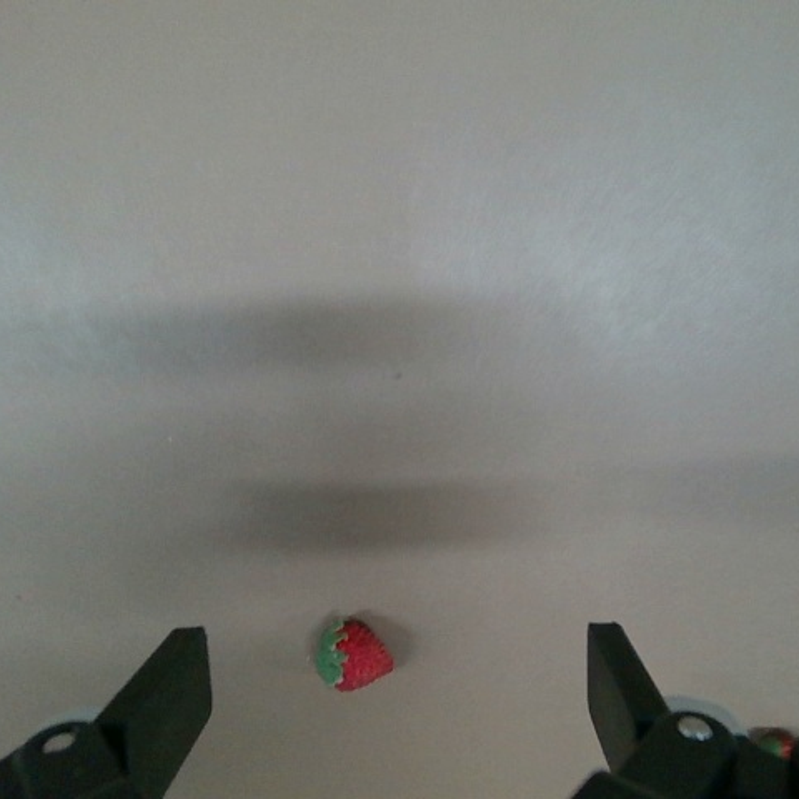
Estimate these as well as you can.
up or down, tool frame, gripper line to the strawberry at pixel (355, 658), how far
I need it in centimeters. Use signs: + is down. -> 8.1
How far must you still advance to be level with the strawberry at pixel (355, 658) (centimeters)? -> 13.8
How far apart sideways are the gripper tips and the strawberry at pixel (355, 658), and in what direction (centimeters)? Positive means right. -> -3.0
